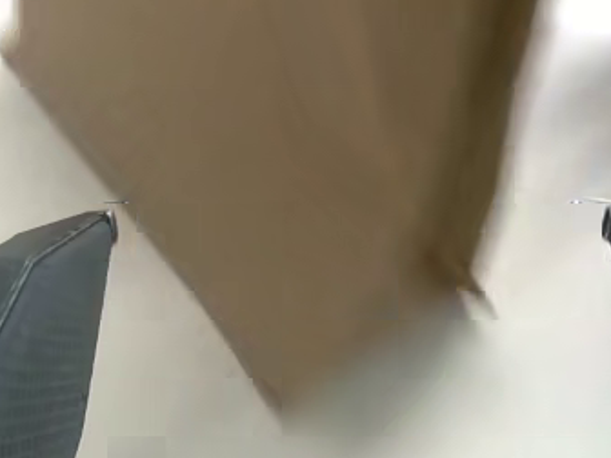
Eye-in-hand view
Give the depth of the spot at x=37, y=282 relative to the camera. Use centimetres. 7.4 centimetres, roughly.
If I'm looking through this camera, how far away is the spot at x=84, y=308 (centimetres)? Estimated at 8.9 centimetres.
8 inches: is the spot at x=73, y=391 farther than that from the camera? No
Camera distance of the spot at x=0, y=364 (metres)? The depth is 0.064 metres.
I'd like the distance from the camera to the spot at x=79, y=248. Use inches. 3.5 inches, roughly.
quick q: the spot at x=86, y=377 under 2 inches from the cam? No
